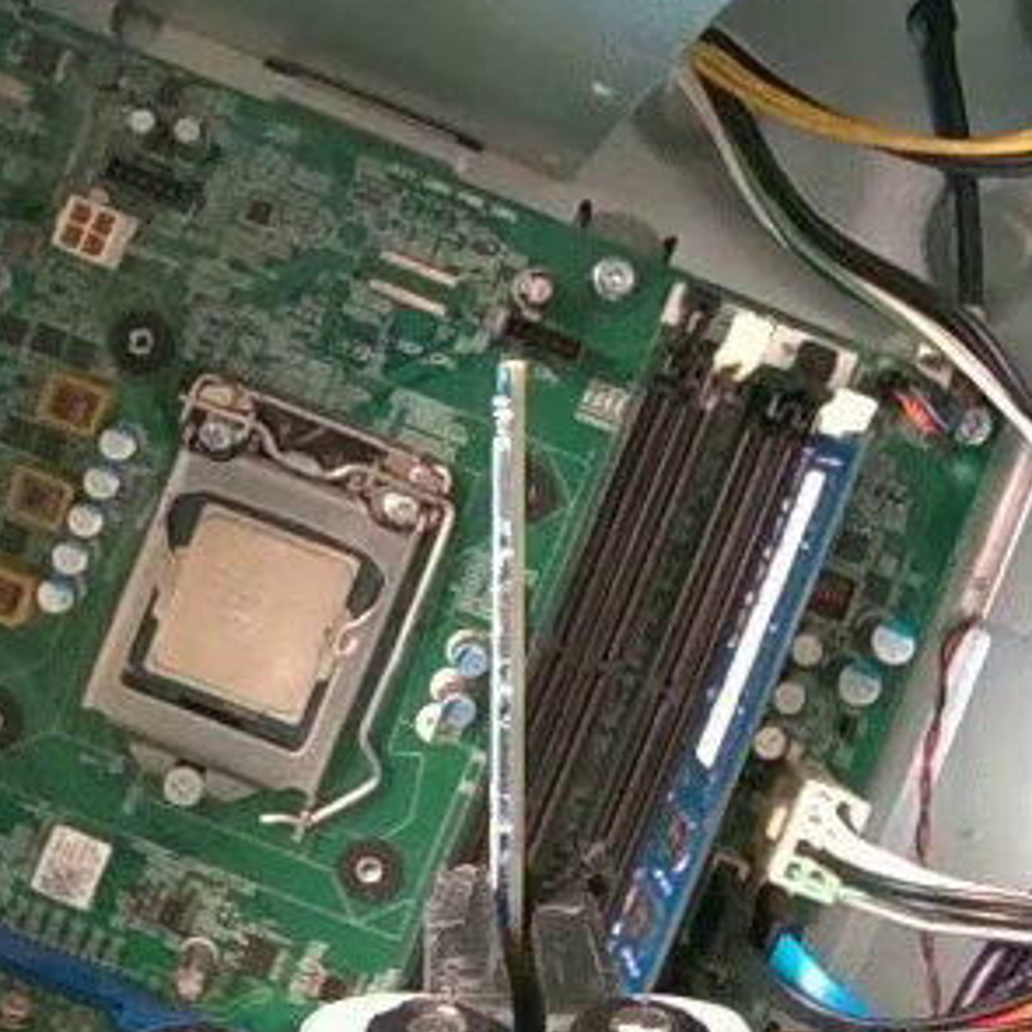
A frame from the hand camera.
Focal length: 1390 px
width of the CPU socket (m): 0.050
the CPU socket estimated length (m): 0.071
the motherboard at column 29, row 715 depth value (m): 0.256
